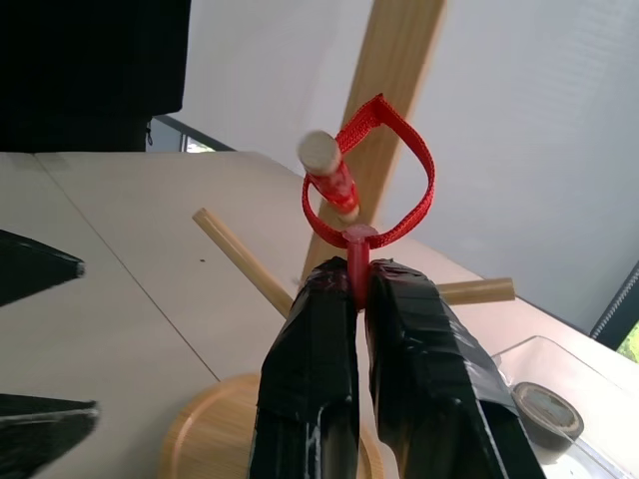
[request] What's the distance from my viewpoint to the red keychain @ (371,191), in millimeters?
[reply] Maybe 128 millimeters.
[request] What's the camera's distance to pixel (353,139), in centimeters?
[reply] Around 10.2 centimeters.
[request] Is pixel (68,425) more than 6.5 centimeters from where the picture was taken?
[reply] Yes.
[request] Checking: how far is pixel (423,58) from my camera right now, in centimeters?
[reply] It's about 11.3 centimeters away.
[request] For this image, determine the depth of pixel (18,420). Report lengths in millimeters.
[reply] Its depth is about 97 millimeters.
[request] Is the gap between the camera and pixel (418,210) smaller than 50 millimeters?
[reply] No.
